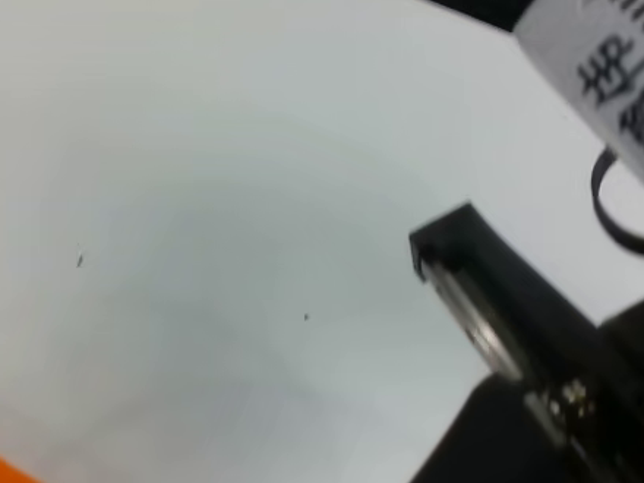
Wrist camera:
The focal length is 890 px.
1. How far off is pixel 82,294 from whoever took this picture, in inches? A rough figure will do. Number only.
15
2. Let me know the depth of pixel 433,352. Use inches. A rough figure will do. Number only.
15
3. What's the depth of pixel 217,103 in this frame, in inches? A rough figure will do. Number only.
19
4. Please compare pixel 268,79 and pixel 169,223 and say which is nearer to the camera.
pixel 169,223
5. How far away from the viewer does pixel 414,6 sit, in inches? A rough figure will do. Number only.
22
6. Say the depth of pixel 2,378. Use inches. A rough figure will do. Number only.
14
